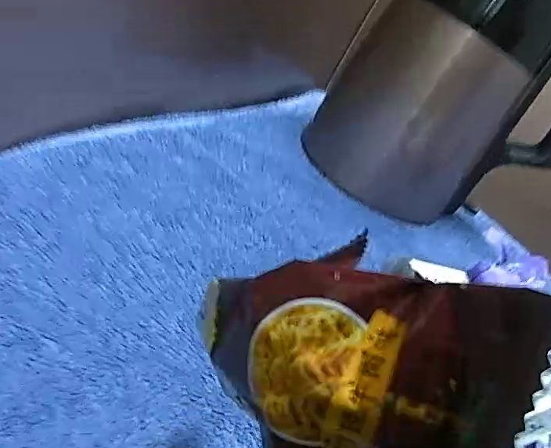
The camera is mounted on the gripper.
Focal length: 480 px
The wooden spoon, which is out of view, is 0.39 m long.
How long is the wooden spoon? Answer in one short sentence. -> The wooden spoon is 0.39 m long.
How far away does the point at column 291, row 342 sit from the point where this was shot, in inches? -> 3 in
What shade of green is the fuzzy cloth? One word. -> Blue
Which is closer to where the photo was taken from, the dark red noodle snack bag @ column 377, row 386 or the point at column 66, row 204? -> the dark red noodle snack bag @ column 377, row 386
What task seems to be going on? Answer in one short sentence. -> A gripper seems to be picking up or placing a snack packet on a cloth.
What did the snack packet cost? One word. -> Unknown
What depth would a depth sensor at the camera report for the point at column 317, row 225, in inches? -> 13 in
